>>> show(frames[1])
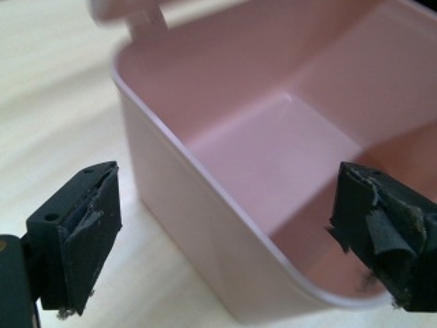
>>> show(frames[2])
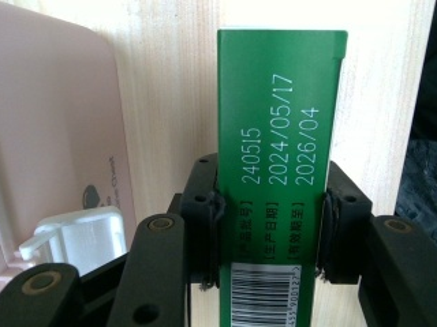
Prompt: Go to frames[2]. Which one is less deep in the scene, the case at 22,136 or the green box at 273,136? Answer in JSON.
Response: {"value": "green box"}

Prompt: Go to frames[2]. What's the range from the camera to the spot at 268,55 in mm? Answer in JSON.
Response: {"value_mm": 68}

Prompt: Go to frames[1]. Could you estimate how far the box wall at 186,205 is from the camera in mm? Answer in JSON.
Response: {"value_mm": 153}

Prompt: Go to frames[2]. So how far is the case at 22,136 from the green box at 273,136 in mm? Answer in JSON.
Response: {"value_mm": 96}

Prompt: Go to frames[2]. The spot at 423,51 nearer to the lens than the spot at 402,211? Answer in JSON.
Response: {"value": true}

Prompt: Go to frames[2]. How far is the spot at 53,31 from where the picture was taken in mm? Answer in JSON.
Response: {"value_mm": 140}

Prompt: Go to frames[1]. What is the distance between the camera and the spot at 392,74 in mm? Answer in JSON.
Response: {"value_mm": 253}

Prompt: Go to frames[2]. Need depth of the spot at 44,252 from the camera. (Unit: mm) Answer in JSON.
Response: {"value_mm": 112}

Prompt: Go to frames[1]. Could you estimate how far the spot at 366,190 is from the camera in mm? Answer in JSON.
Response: {"value_mm": 87}

